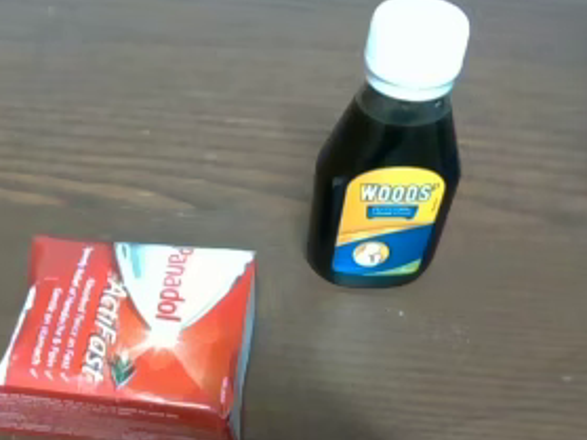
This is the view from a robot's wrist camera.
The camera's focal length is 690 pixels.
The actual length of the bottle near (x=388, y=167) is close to 11.1 cm.
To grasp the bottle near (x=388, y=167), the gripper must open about 4.6 cm.
